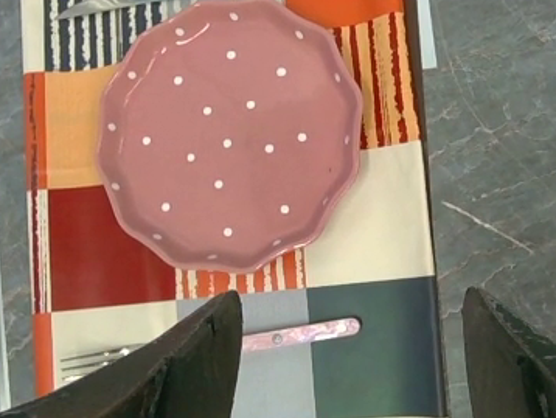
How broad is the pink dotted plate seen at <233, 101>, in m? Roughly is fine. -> 0.19 metres
